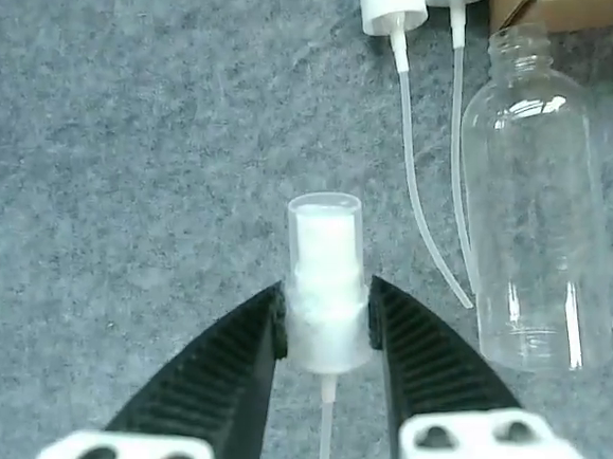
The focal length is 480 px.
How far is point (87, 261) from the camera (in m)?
0.20
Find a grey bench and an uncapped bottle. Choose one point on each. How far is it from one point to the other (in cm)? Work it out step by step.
Grey bench: pixel (141, 132), depth ~ 19.2 cm
Uncapped bottle: pixel (529, 196), depth ~ 18.1 cm
Gap in the image plane ~ 15.3 cm
Depth gap = 19.2 - 18.1 = 1.1 cm
Distance = sqrt(gap in the image plane**2 + depth gap**2) = sqrt(15.3**2 + 1.1**2) = 15.3 cm
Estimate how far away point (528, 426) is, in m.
0.08
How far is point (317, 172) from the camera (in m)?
0.19
